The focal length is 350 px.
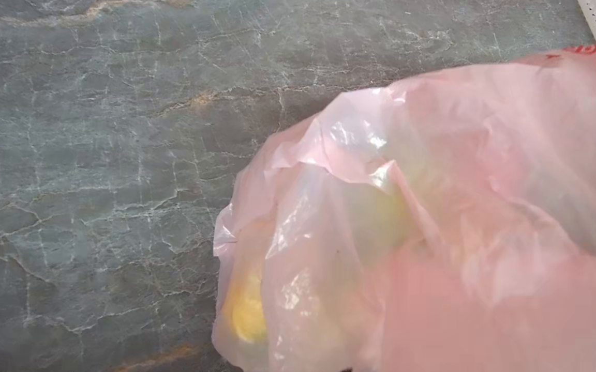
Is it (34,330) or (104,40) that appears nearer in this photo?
(34,330)

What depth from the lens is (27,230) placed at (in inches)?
9.50

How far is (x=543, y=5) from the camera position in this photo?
406 mm

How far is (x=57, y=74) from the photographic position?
0.941ft

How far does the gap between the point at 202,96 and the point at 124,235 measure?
113 millimetres

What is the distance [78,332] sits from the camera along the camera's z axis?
220mm

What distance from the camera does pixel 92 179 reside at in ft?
0.845

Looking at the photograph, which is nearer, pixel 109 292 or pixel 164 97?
pixel 109 292

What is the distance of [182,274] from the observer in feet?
0.779

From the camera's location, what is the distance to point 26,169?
256 millimetres

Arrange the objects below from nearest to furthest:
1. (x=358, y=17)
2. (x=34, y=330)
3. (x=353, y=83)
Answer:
(x=34, y=330)
(x=353, y=83)
(x=358, y=17)

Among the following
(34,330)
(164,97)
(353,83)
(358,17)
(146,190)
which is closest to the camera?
(34,330)

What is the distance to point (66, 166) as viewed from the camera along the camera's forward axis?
0.260 m

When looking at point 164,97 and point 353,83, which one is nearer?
point 164,97

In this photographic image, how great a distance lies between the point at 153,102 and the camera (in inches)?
11.27

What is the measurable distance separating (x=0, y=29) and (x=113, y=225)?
0.557 feet

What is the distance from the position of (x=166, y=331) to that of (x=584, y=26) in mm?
558

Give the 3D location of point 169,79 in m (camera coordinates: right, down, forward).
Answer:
(-0.097, -0.078, 0.296)

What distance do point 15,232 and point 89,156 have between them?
58mm

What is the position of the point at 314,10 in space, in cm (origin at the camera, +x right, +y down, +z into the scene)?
(1.8, -16.1, 34.7)

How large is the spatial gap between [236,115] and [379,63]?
5.70 inches

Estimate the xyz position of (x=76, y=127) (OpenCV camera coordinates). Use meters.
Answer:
(-0.149, -0.037, 0.271)

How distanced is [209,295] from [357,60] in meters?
0.230
